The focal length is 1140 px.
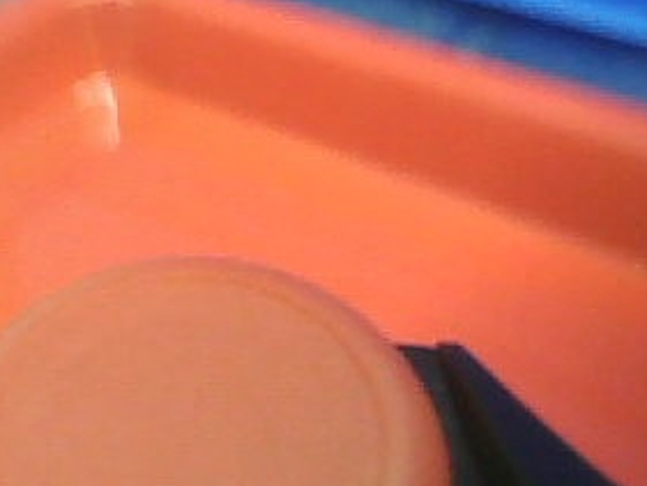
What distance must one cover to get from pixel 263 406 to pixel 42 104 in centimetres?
24.9

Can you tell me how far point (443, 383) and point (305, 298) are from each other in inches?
0.94

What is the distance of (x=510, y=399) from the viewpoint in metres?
0.106

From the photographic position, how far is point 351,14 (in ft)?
1.219

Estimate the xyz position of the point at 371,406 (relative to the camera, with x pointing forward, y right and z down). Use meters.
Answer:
(0.087, 0.003, 0.012)

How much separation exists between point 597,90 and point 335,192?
94mm

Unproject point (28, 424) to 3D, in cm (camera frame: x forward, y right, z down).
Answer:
(8.3, -2.1, 1.3)

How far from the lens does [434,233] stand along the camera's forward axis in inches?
11.17

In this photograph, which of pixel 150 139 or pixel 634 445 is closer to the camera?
pixel 634 445

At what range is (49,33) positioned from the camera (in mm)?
318

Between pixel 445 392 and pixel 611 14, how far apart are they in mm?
271

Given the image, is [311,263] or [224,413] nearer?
[224,413]

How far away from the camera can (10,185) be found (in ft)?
0.968

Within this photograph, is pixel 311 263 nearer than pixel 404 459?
No

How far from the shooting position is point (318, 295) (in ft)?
0.311

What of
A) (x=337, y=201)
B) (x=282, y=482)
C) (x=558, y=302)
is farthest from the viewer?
(x=337, y=201)

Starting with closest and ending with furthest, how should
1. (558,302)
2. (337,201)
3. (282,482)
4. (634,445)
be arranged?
(282,482) < (634,445) < (558,302) < (337,201)

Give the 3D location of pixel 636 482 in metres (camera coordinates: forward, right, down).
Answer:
(0.231, 0.059, 0.045)

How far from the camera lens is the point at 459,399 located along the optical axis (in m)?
0.108

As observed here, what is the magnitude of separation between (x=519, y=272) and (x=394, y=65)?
0.198ft

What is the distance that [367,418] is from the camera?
86mm

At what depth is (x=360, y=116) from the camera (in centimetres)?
29.9
